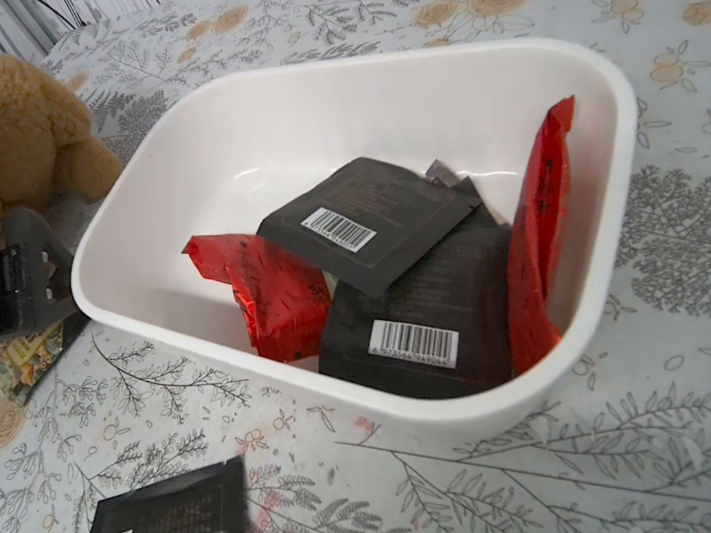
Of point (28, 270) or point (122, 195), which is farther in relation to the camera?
point (122, 195)

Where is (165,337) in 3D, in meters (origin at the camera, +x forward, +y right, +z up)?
(0.184, -0.081, -0.028)

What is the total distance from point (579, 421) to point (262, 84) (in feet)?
0.743

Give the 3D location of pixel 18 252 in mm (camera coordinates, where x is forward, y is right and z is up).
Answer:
(226, -186, 8)

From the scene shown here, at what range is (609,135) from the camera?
18.6cm

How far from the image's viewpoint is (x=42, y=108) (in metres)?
0.316

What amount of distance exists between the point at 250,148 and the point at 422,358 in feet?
0.603

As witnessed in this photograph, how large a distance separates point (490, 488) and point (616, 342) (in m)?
0.076

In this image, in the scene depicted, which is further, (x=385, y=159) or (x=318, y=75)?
(x=385, y=159)

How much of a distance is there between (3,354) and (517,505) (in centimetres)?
32.2

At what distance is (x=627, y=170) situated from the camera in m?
0.173

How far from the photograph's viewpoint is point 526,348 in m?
0.184

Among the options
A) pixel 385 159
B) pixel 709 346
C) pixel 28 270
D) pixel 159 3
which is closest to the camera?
pixel 709 346

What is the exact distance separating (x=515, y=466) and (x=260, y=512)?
0.109 metres

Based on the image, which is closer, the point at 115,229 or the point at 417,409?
the point at 417,409

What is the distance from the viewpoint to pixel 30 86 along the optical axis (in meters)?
0.308

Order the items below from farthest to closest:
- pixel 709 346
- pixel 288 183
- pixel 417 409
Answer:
pixel 288 183, pixel 709 346, pixel 417 409

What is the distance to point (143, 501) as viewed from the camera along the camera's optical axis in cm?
20.8

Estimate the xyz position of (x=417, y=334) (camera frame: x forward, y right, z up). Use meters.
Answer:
(0.207, 0.025, -0.028)

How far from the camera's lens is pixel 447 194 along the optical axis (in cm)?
25.7

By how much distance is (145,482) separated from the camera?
21.9 centimetres

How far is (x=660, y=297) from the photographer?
0.215 m

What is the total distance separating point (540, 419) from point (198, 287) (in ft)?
0.648
